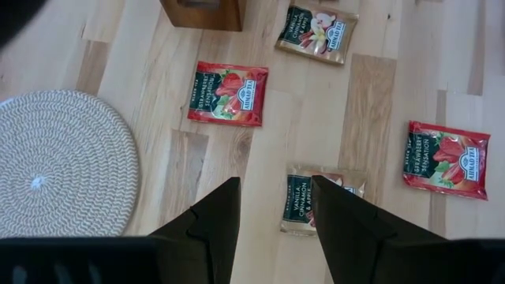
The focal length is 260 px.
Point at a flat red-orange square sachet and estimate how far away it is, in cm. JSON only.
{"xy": [227, 95], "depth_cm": 26.3}
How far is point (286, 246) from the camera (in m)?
0.239
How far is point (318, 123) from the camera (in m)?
0.258
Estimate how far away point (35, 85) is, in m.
0.279
